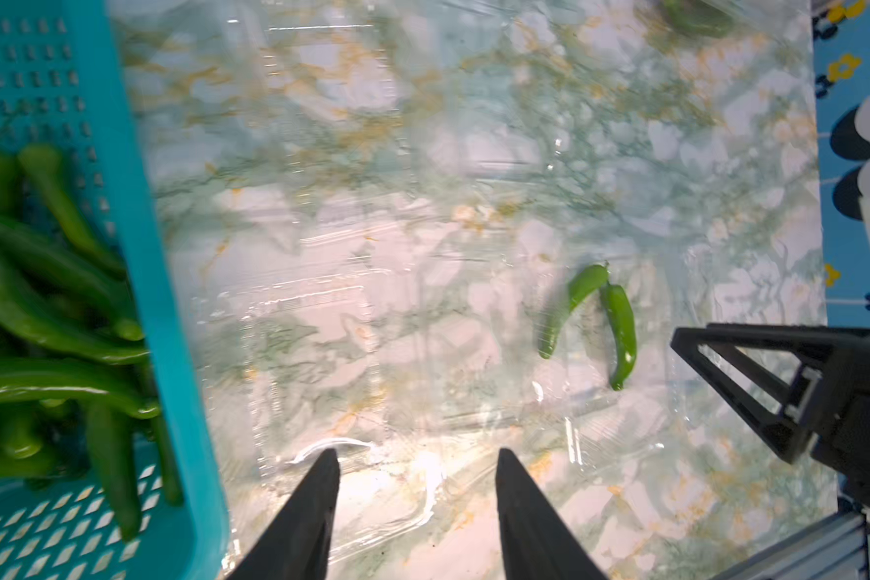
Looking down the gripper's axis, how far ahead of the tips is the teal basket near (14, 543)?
37 millimeters ahead.
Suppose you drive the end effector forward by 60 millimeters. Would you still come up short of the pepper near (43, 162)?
Yep.
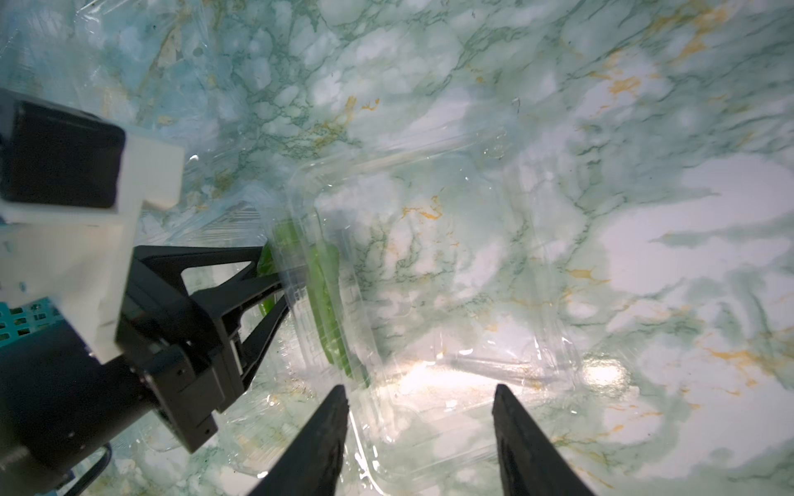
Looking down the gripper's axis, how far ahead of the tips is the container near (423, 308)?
89 millimeters ahead.
